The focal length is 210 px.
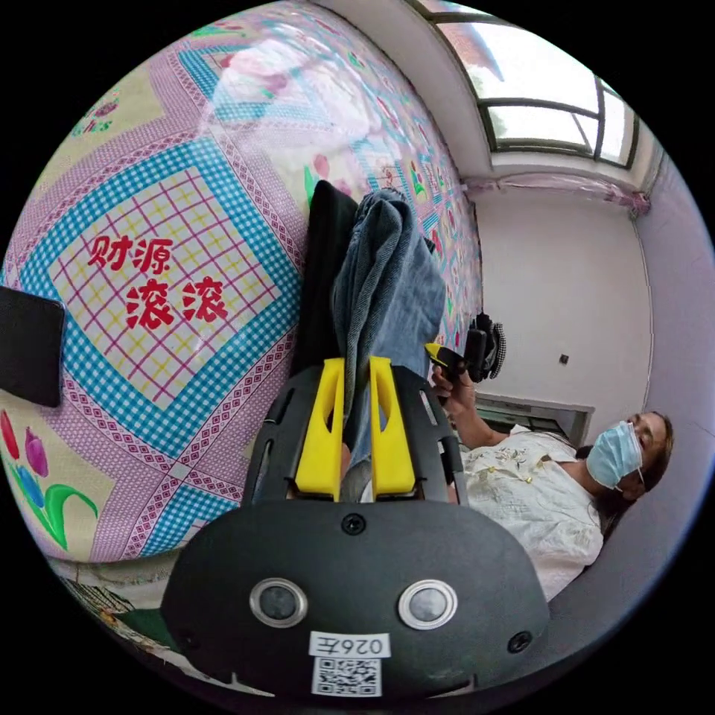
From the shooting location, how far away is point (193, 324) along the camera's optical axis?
5.67 inches

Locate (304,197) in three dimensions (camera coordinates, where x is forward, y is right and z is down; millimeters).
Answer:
(212, -72, -213)

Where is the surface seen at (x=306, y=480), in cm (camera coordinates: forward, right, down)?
(6.3, -1.9, 3.9)

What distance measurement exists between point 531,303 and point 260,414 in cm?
172.7

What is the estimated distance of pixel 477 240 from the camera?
4.348ft

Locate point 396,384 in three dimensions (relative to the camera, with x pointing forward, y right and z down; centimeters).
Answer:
(10.3, 1.8, 1.0)

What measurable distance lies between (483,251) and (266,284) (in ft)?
5.776

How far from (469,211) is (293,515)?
1.853m

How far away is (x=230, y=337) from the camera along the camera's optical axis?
17.4cm

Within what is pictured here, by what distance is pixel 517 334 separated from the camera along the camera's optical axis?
127.7 centimetres

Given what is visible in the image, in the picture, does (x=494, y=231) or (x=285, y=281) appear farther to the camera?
(x=494, y=231)

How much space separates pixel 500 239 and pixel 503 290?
41.6 cm

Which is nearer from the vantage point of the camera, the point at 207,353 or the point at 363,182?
the point at 207,353

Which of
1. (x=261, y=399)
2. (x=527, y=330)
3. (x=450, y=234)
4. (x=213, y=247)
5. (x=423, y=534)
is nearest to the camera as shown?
(x=423, y=534)

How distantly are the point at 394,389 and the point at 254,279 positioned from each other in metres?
0.179

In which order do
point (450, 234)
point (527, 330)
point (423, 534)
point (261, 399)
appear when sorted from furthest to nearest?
1. point (527, 330)
2. point (450, 234)
3. point (261, 399)
4. point (423, 534)

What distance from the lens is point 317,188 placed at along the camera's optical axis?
20.1 centimetres

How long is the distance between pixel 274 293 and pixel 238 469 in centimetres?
19.7

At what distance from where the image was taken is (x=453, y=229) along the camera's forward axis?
32.12 inches

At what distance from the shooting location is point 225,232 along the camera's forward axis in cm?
15.0

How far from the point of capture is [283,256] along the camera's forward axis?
8.16 inches

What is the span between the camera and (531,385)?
123.0 cm

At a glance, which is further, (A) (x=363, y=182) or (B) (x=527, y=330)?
(B) (x=527, y=330)
